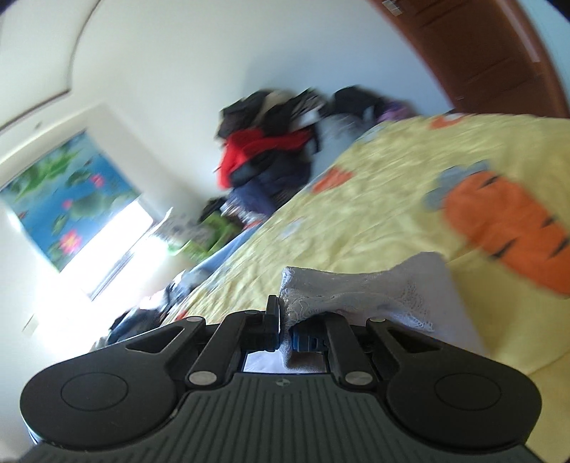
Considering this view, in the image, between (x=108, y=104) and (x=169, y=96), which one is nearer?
(x=169, y=96)

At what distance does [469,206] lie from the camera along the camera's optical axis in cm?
19.7

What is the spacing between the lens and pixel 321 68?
1625 mm

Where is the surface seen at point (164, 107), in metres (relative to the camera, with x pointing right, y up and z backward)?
(-1.193, 1.341, -2.306)

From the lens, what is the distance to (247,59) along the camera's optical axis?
1749 mm

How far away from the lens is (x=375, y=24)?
1.27 metres

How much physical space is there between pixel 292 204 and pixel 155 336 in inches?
23.60

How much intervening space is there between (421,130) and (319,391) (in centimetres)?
44.4

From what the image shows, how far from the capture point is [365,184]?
414 millimetres

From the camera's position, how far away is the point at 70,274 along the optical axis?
1.79 m

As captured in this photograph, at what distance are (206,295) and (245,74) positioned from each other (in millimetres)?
1885

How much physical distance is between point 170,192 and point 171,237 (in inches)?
31.31

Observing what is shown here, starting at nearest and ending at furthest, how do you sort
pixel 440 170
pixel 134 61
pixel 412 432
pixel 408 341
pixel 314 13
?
1. pixel 412 432
2. pixel 408 341
3. pixel 440 170
4. pixel 314 13
5. pixel 134 61

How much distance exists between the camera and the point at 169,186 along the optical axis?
2783mm

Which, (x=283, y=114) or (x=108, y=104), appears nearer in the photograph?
(x=283, y=114)

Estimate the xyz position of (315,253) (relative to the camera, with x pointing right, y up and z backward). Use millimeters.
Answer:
(48, -21, -375)

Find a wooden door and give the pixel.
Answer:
(499,53)

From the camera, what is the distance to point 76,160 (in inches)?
81.95
